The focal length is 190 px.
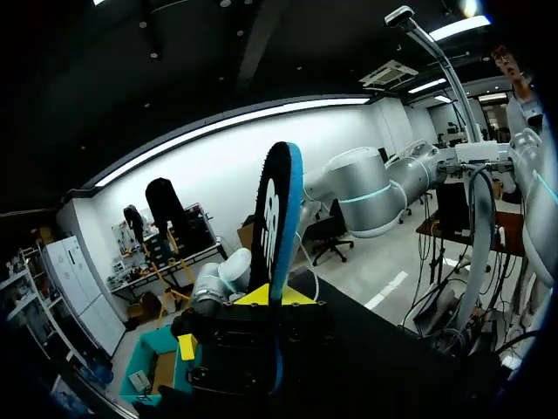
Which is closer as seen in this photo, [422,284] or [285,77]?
[422,284]

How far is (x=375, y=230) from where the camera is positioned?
0.320 m

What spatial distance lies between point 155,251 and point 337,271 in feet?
8.801

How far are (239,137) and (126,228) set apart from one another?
8.999 ft

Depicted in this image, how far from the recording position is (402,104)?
152.92 inches

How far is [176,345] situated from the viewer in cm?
61.3

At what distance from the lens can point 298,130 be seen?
3.445m

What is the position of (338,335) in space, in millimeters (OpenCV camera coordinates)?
(212, 419, 510)

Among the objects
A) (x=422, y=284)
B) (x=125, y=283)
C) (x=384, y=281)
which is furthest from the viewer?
(x=125, y=283)

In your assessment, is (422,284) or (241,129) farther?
(241,129)

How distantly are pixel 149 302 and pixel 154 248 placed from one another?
1.254 metres

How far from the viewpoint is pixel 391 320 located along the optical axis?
43.35 inches

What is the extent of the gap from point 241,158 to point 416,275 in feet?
10.337

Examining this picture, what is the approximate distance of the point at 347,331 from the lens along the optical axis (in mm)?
511

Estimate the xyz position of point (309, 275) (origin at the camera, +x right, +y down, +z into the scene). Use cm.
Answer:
(18.2, 34.1, 97.8)

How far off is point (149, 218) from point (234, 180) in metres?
1.712

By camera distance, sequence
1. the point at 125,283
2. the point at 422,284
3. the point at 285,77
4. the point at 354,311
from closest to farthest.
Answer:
1. the point at 354,311
2. the point at 422,284
3. the point at 125,283
4. the point at 285,77

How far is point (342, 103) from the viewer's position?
3512 millimetres

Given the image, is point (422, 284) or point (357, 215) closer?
point (357, 215)

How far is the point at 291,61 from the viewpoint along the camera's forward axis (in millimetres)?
2561

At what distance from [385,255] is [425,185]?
1999mm

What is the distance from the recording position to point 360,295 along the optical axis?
1.589 m

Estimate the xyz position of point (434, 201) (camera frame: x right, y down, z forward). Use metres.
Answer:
(2.999, -0.247, 2.552)
